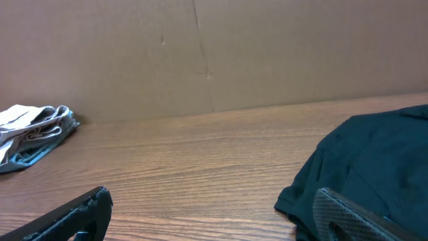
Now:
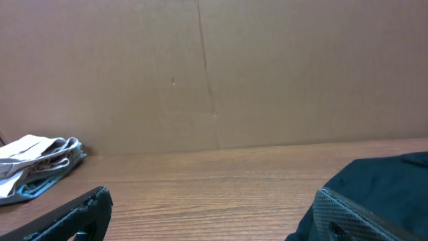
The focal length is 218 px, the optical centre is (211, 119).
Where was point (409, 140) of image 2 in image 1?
[408, 95]
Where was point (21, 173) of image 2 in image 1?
[11, 141]
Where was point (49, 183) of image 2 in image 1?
[44, 151]
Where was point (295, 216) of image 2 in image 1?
[291, 171]
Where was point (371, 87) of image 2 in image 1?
[374, 39]
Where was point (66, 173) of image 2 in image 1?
[60, 142]
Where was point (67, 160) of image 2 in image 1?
[59, 128]
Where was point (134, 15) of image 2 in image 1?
out of view
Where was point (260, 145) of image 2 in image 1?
[256, 106]
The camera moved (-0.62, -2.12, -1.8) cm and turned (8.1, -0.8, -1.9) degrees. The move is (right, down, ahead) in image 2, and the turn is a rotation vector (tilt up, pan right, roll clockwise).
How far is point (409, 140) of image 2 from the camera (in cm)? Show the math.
Match in image 1: (408, 95)
Lens distortion: small
With the camera's turn undone = (408, 95) rotated by (-8.1, 0.8, 1.9) degrees = (413, 132)
Disparity in y = 132 - 140 = -8 px, too small to triangulate
Depth: about 54.0 cm
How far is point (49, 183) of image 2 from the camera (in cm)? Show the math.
Match in image 1: (44, 151)
Lens distortion: small
With the camera's turn undone = (44, 151) rotated by (-8.1, 0.8, 1.9) degrees = (42, 177)
Disparity in x = 42 - 49 = -7 px, too small to triangulate
Depth: about 60.0 cm
